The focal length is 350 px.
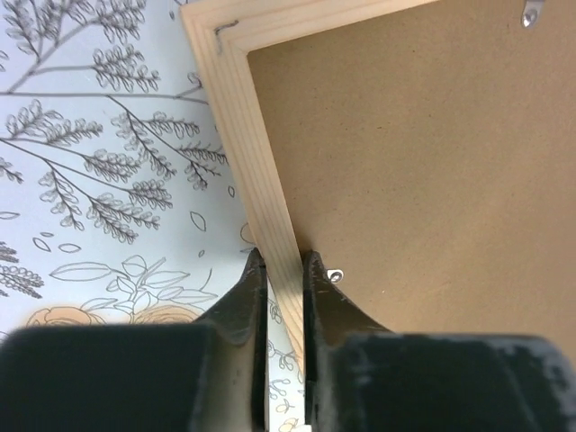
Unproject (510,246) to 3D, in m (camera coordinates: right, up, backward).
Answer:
(0.115, -0.015, -0.184)

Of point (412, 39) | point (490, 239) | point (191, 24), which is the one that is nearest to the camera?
point (191, 24)

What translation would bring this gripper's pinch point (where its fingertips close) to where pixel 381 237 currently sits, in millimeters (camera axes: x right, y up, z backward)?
(43, 10, -16)

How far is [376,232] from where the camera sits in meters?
0.163

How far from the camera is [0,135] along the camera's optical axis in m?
0.108

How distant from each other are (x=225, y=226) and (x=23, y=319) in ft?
0.281

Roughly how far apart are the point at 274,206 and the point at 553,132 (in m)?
0.134

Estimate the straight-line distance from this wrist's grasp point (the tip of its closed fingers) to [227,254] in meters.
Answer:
0.026

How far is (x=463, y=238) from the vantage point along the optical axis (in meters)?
0.175

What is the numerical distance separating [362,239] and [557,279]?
0.129 m

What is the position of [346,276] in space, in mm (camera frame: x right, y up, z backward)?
(26, -29, -171)

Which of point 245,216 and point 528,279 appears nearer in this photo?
point 245,216

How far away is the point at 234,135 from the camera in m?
0.126

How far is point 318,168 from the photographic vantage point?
14.4cm

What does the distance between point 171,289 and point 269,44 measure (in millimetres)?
104

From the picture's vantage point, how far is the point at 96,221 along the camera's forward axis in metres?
0.128

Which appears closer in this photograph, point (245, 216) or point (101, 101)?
point (101, 101)

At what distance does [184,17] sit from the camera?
0.351 ft

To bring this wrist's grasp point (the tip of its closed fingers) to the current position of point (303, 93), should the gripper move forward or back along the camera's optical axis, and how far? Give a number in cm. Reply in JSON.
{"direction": "back", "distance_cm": 1.9}

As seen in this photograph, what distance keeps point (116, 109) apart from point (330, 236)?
97mm

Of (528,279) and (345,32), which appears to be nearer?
(345,32)

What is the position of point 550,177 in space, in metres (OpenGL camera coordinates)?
(0.126, 0.019, -0.172)

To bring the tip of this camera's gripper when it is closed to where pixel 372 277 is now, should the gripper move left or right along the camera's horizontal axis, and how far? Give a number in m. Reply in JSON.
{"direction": "right", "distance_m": 0.041}

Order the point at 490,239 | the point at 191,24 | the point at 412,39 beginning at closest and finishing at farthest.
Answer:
1. the point at 191,24
2. the point at 412,39
3. the point at 490,239

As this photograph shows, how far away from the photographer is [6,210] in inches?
4.61

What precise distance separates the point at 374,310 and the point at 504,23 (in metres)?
0.139

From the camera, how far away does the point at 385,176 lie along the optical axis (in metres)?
0.152
